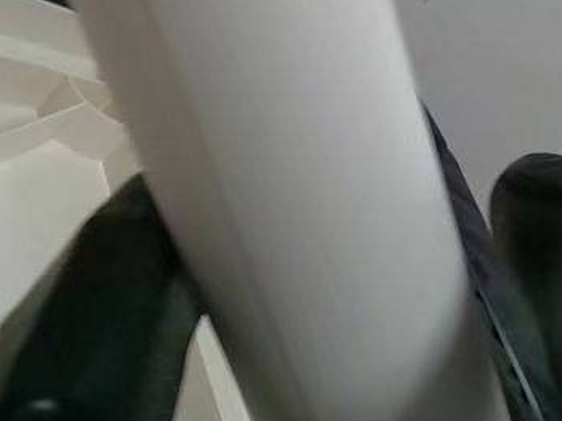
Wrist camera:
- The spot at (482, 381) is how far from the camera, in cm? Round it. Digits only.
= 8
- The spot at (68, 69) is how far from the camera, in cm? Round it. Digits only.
= 35
- The spot at (428, 280) is how far from the camera, in cm? Round it. Digits only.
= 7
- The spot at (271, 104) is how far from the camera, in cm? Round it. Digits only.
= 6
- The spot at (218, 247) is how far from the camera, in cm? Round it. Digits only.
= 7
- The spot at (165, 112) is how far from the camera, in cm? Round it. Digits only.
= 6
